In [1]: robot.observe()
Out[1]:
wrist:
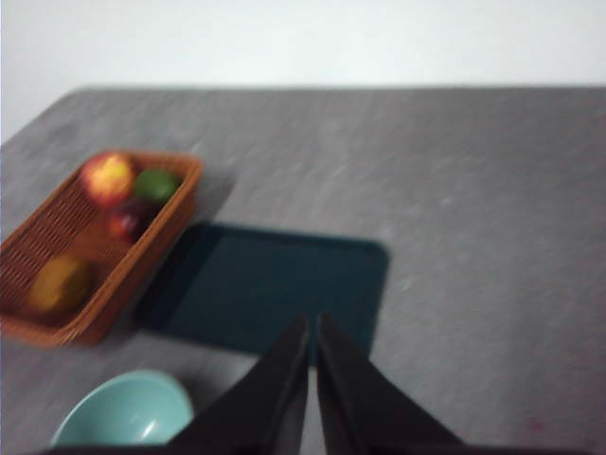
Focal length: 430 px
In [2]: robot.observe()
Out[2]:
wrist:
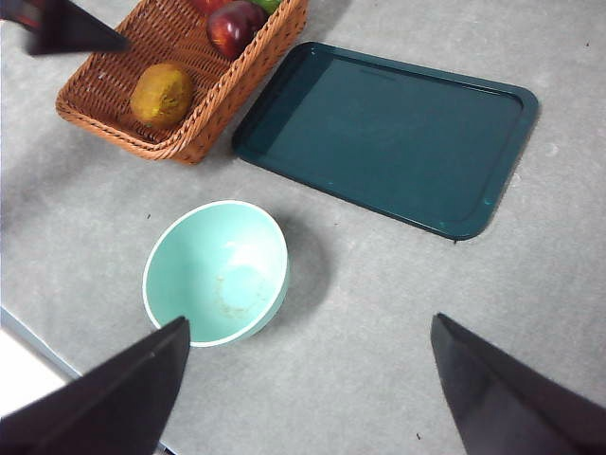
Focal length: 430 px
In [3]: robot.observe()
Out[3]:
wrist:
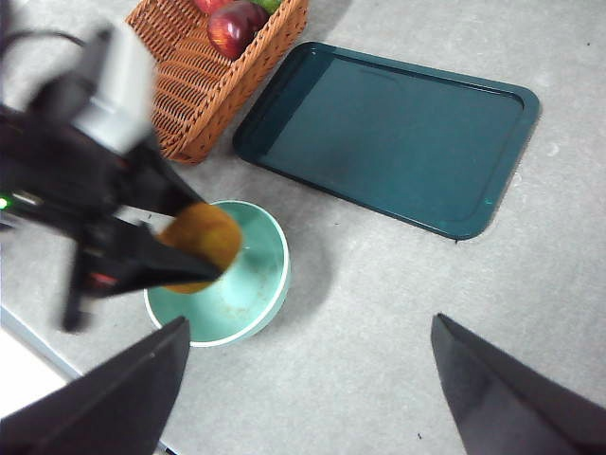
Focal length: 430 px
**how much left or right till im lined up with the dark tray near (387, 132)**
Right 2.9 inches

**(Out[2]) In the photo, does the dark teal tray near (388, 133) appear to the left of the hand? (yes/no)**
No

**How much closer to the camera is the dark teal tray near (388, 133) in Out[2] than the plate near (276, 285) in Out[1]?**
2.6 inches

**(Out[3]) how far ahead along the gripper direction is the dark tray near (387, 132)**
Approximately 12.4 inches

